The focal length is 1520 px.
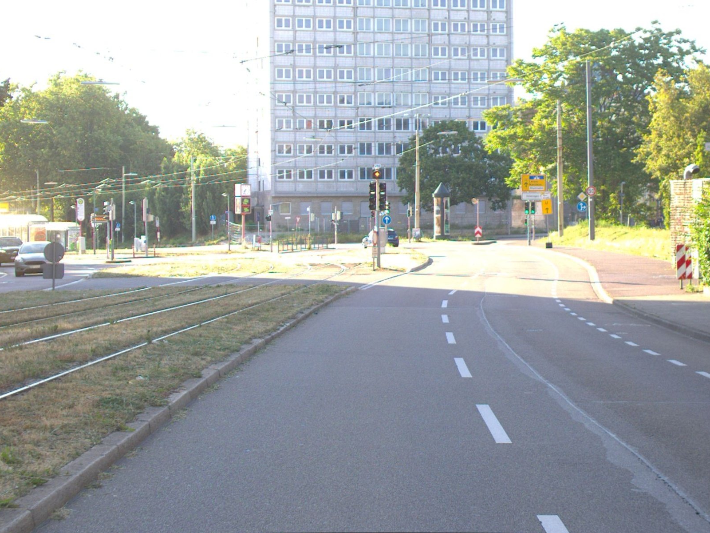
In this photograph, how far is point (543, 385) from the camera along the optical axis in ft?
56.3

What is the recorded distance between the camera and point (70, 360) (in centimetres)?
1717

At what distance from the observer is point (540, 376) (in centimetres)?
1857

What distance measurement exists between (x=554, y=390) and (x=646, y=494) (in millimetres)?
6983

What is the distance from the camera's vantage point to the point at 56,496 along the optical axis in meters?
8.66

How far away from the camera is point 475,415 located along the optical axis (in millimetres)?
14043

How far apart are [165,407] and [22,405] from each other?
3.94 feet

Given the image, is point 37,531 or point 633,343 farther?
point 633,343

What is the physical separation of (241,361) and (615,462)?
27.5ft

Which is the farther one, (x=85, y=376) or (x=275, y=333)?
(x=275, y=333)

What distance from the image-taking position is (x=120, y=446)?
35.5 ft

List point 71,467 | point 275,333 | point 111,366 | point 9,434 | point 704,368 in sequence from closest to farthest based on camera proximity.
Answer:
1. point 71,467
2. point 9,434
3. point 111,366
4. point 704,368
5. point 275,333

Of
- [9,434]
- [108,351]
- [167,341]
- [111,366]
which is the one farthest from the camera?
[167,341]

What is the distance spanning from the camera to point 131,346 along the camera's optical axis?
19.3m

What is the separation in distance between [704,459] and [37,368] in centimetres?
776

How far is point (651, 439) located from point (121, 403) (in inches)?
174

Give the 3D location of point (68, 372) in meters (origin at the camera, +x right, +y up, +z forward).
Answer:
(-2.98, -1.10, 15.88)

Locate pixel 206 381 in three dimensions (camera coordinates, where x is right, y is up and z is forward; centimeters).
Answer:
(-153, -117, 1564)

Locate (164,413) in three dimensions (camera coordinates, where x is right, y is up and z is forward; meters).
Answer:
(-1.61, -1.23, 12.92)

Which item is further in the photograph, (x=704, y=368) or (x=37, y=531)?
(x=704, y=368)

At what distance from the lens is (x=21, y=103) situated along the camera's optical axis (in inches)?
1391

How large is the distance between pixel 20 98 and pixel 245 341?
15.5m

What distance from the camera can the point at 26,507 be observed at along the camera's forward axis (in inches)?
328
